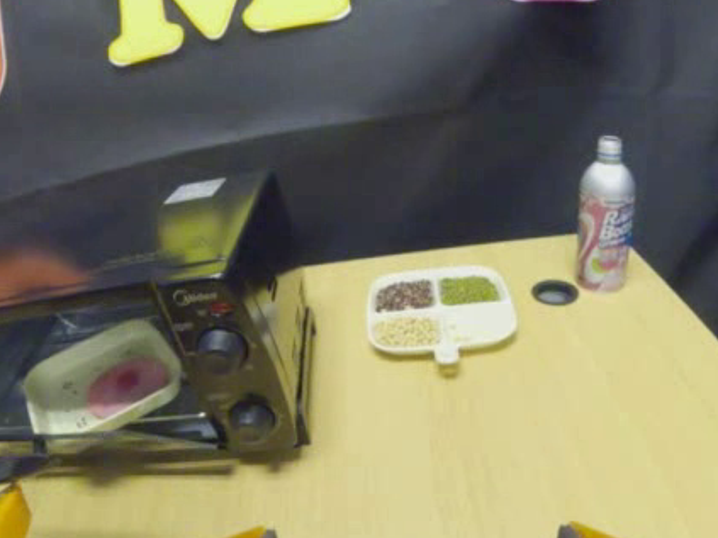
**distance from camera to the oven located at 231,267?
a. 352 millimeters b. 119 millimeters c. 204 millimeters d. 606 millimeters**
a

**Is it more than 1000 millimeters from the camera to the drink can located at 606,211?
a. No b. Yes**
a

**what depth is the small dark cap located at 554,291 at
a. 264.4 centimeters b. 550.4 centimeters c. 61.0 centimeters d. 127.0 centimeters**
c

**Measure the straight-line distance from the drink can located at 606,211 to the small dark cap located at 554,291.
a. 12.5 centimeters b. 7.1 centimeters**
a

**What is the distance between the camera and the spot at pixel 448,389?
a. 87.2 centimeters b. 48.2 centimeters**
b

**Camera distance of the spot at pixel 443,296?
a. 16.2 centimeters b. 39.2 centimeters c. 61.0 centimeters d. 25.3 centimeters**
c

